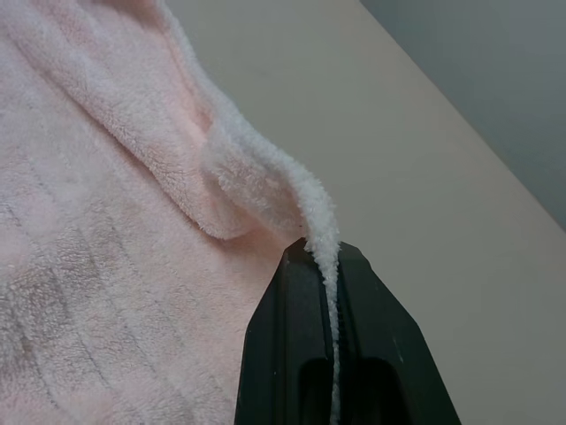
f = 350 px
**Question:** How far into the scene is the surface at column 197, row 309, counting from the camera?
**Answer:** 4.4 inches

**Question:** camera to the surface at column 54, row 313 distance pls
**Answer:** 3.6 inches

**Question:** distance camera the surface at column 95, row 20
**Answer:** 5.9 inches

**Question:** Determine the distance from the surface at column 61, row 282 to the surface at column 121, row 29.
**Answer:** 4.6 inches

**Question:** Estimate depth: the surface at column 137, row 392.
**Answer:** 3.6 inches

